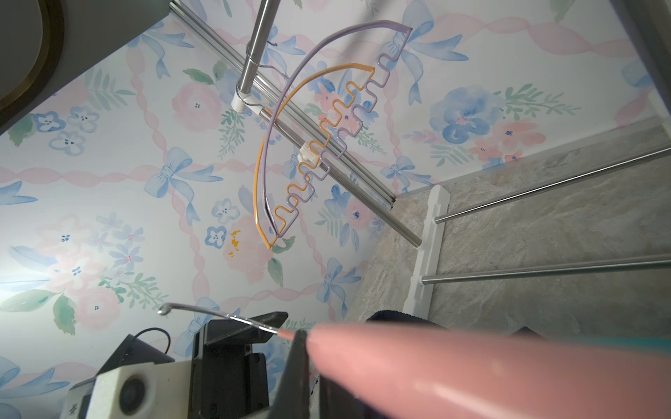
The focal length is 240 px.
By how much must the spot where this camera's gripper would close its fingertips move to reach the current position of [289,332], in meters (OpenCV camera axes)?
(-0.029, 0.051, 0.114)

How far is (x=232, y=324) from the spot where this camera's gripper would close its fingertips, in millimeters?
147

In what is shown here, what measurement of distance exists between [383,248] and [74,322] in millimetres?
800

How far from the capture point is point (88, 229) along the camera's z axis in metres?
0.54

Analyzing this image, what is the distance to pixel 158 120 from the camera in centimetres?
64.1

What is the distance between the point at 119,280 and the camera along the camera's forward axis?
0.56 m

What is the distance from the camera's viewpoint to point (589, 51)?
38.2cm

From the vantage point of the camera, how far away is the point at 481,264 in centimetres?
47.3

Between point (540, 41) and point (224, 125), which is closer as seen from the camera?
point (540, 41)

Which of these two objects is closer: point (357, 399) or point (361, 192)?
point (357, 399)

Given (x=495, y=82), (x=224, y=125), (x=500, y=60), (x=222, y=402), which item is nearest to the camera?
(x=222, y=402)

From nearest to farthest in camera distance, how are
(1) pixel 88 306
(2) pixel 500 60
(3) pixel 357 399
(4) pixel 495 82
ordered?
1. (3) pixel 357 399
2. (2) pixel 500 60
3. (4) pixel 495 82
4. (1) pixel 88 306

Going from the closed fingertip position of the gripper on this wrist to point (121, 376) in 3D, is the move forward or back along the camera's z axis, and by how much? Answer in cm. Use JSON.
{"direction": "forward", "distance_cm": 6.0}

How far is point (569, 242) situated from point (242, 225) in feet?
2.33

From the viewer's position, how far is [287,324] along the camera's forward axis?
28.34 inches

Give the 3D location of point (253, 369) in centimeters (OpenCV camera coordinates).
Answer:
(-6.6, 14.5, 22.9)

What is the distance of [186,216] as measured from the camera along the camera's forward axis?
2.088ft

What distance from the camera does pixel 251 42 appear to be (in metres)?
0.36

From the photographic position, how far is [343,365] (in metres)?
0.07

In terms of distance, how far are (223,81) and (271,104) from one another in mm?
158

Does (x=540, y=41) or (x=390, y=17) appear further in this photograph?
(x=390, y=17)

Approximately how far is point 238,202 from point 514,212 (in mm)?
681

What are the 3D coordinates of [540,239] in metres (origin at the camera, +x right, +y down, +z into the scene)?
(0.387, 0.049, 0.412)

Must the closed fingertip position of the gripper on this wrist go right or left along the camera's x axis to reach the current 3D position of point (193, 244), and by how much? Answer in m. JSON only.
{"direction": "left", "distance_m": 0.344}

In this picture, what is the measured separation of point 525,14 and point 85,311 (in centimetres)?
101.3

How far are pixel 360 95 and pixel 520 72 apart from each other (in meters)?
0.35

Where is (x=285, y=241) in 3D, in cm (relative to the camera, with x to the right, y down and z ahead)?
(-11.5, 9.4, 75.7)
